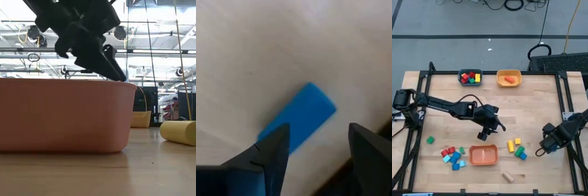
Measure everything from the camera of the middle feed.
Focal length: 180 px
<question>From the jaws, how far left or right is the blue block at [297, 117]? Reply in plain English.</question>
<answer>The sideways correction needed to align the end effector with the blue block at [297, 117] is 1.5 centimetres left.</answer>
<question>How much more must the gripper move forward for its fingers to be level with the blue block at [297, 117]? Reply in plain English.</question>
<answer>Measured along the approach axis, the fingertips are short of the blue block at [297, 117] by 2.1 centimetres.</answer>
